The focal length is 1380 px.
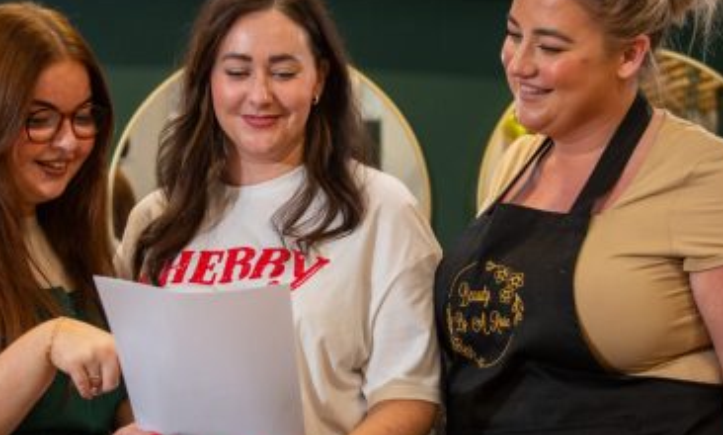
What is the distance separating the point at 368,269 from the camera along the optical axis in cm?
197

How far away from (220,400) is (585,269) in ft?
1.75

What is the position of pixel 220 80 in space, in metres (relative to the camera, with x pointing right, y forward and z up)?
(-0.21, 2.03, 0.20)

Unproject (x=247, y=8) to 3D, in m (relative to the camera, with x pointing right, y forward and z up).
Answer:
(-0.17, 2.03, 0.31)

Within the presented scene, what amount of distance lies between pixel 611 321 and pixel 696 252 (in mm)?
143

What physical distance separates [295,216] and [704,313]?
584 millimetres

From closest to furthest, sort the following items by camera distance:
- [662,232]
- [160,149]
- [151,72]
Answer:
[662,232] → [160,149] → [151,72]

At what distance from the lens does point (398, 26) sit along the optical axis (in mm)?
3973

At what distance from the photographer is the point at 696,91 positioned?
4.00 m

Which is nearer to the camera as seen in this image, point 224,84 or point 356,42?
point 224,84

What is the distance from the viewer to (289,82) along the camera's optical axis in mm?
2022

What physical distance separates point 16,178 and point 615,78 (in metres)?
0.87

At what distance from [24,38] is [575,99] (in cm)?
78

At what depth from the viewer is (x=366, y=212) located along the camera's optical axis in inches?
78.7

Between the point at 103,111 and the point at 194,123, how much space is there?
0.46ft

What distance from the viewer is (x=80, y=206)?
2121 millimetres

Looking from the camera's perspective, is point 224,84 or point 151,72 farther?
point 151,72

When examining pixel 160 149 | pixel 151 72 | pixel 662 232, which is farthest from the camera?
pixel 151 72

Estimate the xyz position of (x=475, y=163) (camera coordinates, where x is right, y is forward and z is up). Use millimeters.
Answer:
(328, 3985, 157)

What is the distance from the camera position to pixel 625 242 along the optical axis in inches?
72.7

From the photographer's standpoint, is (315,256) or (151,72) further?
(151,72)

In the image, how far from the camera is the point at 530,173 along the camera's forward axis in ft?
6.84

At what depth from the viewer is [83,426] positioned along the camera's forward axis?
1948 mm
